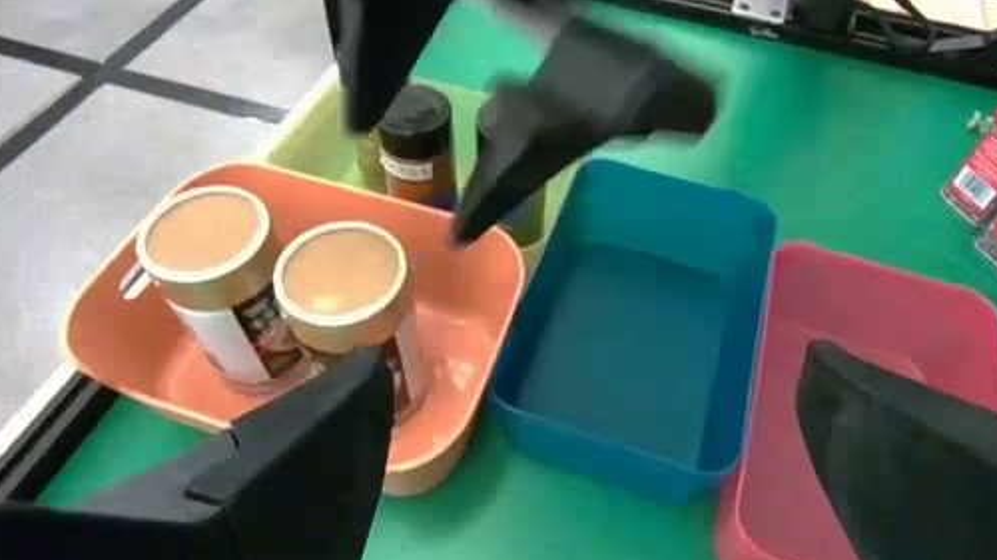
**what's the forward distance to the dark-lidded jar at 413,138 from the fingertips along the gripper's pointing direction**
27.4 centimetres.

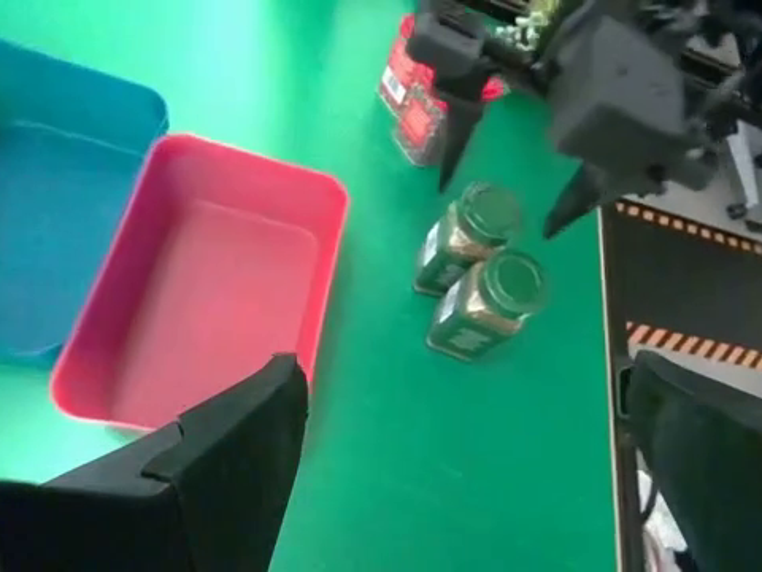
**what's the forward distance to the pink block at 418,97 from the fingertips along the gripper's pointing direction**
35.6 centimetres.

